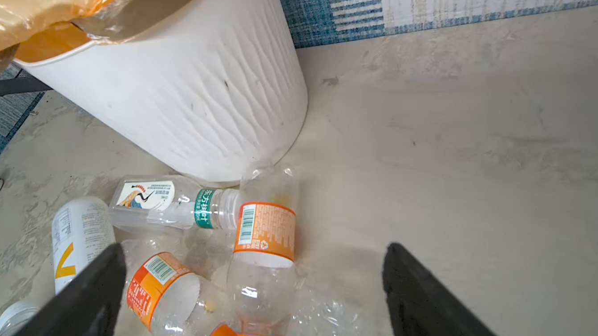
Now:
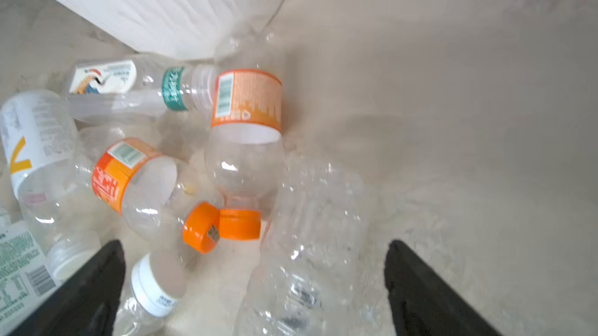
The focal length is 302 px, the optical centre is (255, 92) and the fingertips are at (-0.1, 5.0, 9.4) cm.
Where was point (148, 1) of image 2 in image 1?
[193, 143]
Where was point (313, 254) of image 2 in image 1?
out of view
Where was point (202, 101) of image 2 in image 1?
[227, 222]
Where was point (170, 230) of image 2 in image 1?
out of view
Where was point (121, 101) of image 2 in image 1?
[159, 217]
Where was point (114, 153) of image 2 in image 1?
[149, 267]
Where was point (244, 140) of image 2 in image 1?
[262, 266]
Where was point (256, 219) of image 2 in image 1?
out of view
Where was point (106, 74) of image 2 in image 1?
[149, 191]
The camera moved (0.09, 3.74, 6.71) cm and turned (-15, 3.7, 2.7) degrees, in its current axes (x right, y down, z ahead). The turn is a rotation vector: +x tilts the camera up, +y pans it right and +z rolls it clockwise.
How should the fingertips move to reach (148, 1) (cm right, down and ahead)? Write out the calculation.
Same point in image 1: (193, 143)
Lens distortion: small, but non-square pixels can throw off triangulation
Depth by eye ≈ 22.9 cm
Right of the camera ≈ -8.1 cm
Down from the camera ≈ -6.5 cm
From the fingertips = (right, down, depth) − fingertips = (-8.1, -6.5, 22.9) − (-0.1, 5.0, 9.4) = (-8.0, -11.5, 13.5) cm
Between the fingers? no
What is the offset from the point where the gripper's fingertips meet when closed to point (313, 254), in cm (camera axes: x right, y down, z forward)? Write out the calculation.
Same point in image 1: out of view, so can't triangulate
Depth by eye ≈ 19.1 cm
Right of the camera ≈ 3.7 cm
Down from the camera ≈ 9.7 cm
From the fingertips = (right, down, depth) − fingertips = (3.7, 9.7, 19.1) − (-0.1, 5.0, 9.4) = (3.8, 4.7, 9.7) cm
Between the fingers? no
